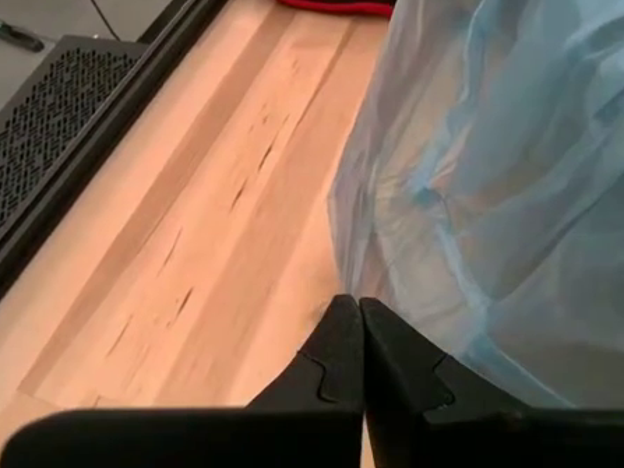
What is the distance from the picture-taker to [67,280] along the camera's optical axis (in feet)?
1.071

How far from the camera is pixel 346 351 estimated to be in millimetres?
75

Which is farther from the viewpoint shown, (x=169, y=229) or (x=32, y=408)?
(x=169, y=229)

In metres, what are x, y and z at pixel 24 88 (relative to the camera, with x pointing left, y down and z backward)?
(0.475, -0.239, -0.755)

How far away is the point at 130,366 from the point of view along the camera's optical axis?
28.9 centimetres

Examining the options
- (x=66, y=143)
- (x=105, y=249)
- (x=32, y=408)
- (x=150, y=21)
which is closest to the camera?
(x=32, y=408)

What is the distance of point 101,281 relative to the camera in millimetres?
324

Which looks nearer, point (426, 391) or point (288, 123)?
point (426, 391)

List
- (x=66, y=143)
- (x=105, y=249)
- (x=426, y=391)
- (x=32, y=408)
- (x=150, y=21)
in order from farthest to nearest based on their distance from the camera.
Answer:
(x=150, y=21)
(x=66, y=143)
(x=105, y=249)
(x=32, y=408)
(x=426, y=391)

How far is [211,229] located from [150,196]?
0.208 feet

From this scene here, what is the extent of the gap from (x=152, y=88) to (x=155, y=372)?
0.862 ft

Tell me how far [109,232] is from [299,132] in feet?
0.557

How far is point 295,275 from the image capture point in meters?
0.312

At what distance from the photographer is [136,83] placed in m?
0.407

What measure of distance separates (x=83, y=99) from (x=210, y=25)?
1.192 ft

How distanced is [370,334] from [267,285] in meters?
0.231

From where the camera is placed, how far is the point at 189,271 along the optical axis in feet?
1.056

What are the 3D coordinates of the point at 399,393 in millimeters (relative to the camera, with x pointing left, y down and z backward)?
(-13, 24, -67)

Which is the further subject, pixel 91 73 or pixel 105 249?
pixel 91 73

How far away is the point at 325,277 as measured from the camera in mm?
310

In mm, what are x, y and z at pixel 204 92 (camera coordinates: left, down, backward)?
(98, -129, -417)

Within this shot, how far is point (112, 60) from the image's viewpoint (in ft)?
2.520

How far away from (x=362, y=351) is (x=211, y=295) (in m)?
0.247
